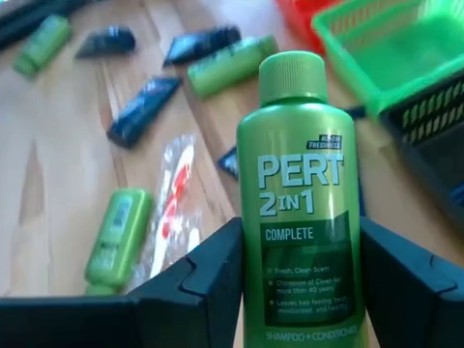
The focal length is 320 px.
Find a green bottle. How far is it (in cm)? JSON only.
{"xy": [296, 134], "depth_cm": 8.1}
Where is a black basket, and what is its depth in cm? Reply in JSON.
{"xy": [461, 125], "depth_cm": 24.8}
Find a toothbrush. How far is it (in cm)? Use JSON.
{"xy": [180, 179], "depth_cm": 28.7}
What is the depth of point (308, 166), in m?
0.080
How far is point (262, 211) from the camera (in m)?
0.081
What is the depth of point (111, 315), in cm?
3.5
